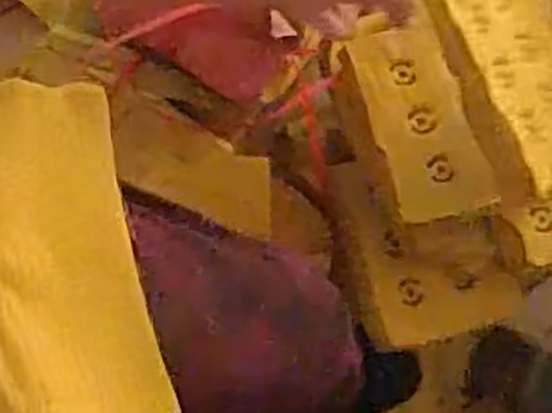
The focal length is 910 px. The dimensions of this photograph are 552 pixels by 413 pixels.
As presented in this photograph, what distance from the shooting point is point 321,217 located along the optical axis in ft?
3.04

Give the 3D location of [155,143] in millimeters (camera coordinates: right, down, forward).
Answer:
(-98, -52, 741)

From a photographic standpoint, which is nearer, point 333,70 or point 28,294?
point 28,294

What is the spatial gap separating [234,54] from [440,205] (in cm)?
23.6

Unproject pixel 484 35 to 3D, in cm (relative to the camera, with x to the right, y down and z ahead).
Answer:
(16.5, -13.6, 71.7)

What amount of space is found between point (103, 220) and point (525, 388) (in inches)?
25.26

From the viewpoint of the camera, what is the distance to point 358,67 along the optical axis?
0.87 metres

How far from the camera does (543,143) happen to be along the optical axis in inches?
29.59

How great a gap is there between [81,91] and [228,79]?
26.7 centimetres

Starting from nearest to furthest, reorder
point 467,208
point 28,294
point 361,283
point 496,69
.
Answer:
point 28,294
point 496,69
point 467,208
point 361,283

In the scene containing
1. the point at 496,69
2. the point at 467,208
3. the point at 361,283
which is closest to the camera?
the point at 496,69

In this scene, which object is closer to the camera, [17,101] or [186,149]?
[17,101]

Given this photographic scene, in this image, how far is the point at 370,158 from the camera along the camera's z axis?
89.0 cm

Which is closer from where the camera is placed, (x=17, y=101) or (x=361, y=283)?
(x=17, y=101)

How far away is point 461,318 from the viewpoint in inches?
35.95

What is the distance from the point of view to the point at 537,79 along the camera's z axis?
2.545 feet

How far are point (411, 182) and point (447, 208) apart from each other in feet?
0.13

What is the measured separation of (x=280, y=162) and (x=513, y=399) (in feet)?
1.20

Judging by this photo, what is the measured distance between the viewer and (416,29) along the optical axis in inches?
33.95

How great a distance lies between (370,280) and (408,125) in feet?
0.55

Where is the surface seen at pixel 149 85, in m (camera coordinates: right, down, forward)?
(-0.111, -0.107, 0.800)

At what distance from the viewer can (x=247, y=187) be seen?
738mm

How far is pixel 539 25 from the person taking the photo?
2.622 feet
